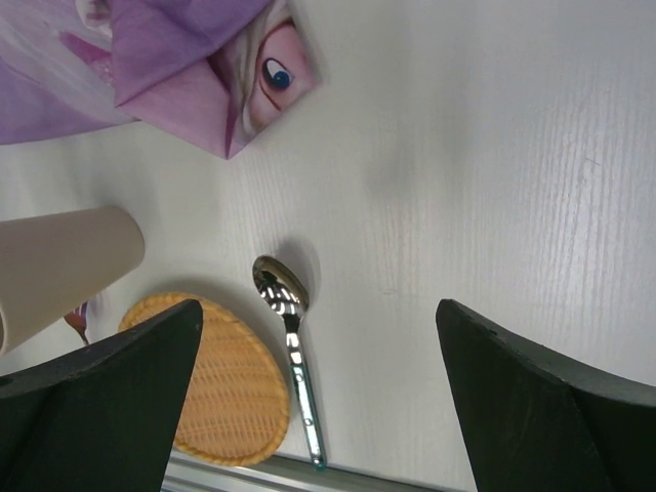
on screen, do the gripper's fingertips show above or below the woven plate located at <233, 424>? In the picture, the gripper's fingertips are above the woven plate located at <233, 424>.
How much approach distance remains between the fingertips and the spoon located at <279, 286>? Approximately 3.4 inches.
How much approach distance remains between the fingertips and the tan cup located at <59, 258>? Approximately 3.6 inches.
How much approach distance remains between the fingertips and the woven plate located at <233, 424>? Approximately 1.3 inches.
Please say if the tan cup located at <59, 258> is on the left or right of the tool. Confirmed: left.
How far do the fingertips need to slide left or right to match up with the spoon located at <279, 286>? It's 1.2 inches left.
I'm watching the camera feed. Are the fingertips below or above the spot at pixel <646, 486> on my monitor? The fingertips appear above the spot at pixel <646, 486> in the photo.
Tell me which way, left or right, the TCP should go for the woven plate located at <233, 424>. From what I can see, left.
